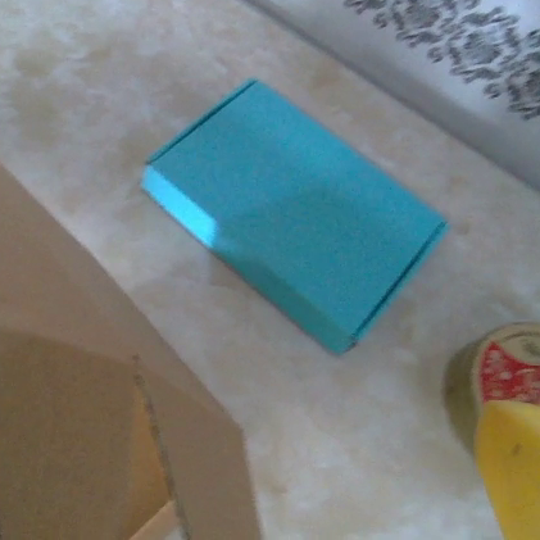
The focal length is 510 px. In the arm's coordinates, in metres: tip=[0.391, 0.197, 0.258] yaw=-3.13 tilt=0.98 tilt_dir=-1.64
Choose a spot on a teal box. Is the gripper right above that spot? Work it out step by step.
Teal box: pixel (322, 232)
Going straight down, the gripper lands at: (179, 497)
Offset right in the picture ≈ 0.095 m
Offset up in the picture ≈ 0.170 m
Picture right, in the arm's axes = (cos(yaw), sin(yaw)) = (cos(-3.13), sin(-3.13)) = (-1.000, -0.012)
Picture up, in the arm's axes = (-sin(yaw), cos(yaw)) = (0.012, -1.000)
Move = offset right · picture right + offset up · picture up = 0.095 · (-1.000, -0.012) + 0.170 · (0.012, -1.000) = (-0.093, -0.171) m
Goal = tip + move = (0.391, 0.197) + (-0.093, -0.171) = (0.298, 0.026) m
Length of the move = √((-0.093)² + (-0.171)²) = 0.195 m
Lined up (within 0.02 m)? 0.195 ≥ 0.02, so no
